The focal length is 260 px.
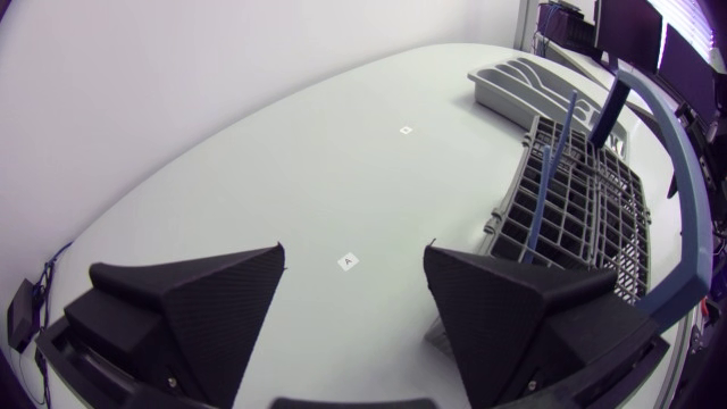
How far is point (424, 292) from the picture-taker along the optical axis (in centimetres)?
22.4

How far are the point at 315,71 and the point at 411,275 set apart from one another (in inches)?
19.09

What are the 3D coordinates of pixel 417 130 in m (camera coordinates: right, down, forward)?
(0.103, -0.088, 0.394)

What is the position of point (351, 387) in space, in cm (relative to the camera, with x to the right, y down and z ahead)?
(-0.1, 17.1, 16.9)

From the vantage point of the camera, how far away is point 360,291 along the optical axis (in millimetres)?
232

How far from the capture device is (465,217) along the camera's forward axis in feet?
0.91

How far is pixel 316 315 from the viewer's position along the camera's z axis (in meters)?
0.22

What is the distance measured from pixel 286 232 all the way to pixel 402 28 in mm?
644

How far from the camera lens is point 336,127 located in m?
0.41

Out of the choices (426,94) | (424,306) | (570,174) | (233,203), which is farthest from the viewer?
(426,94)

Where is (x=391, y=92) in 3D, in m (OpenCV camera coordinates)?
(0.077, -0.185, 0.486)

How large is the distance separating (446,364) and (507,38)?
5.049ft

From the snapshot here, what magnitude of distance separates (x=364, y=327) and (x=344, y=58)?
57.0cm

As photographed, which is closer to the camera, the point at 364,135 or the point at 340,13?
the point at 364,135

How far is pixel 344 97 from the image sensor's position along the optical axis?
485 millimetres

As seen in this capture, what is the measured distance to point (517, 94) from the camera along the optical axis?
414 millimetres

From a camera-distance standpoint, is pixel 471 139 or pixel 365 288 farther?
pixel 471 139

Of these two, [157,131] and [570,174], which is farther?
[157,131]

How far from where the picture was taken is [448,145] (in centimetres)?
36.2

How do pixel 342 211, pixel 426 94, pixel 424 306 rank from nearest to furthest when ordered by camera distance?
pixel 424 306
pixel 342 211
pixel 426 94

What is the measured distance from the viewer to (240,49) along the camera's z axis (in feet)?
1.32

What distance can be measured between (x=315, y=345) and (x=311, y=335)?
0.01m

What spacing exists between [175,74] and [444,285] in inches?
19.15
